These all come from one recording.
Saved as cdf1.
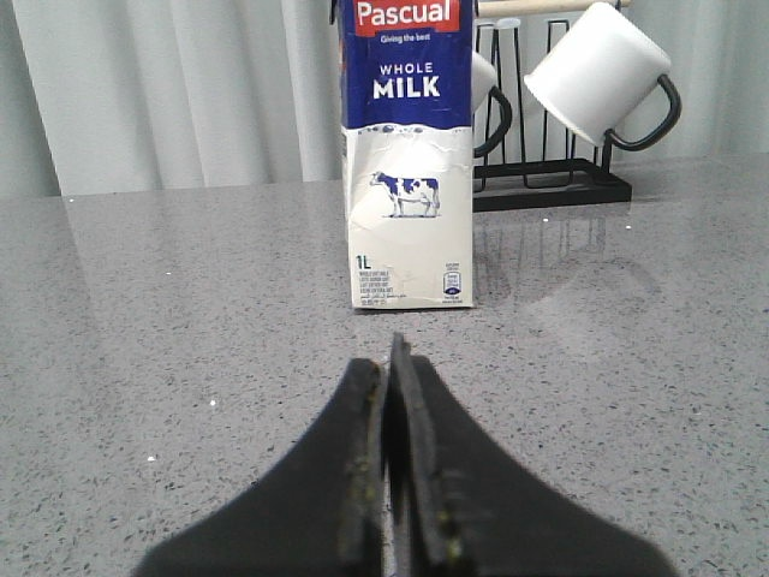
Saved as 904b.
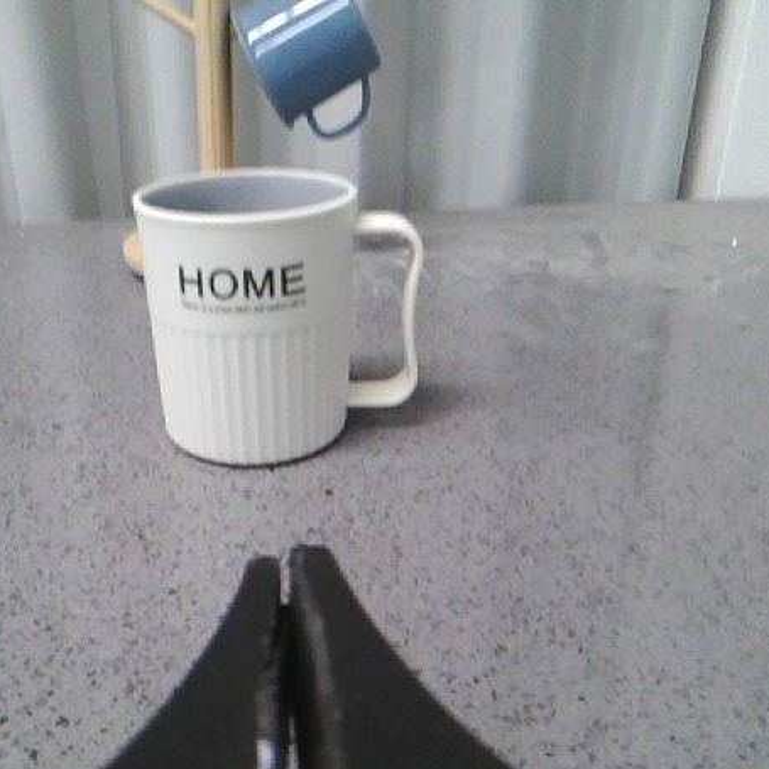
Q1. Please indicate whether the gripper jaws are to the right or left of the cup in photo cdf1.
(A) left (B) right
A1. A

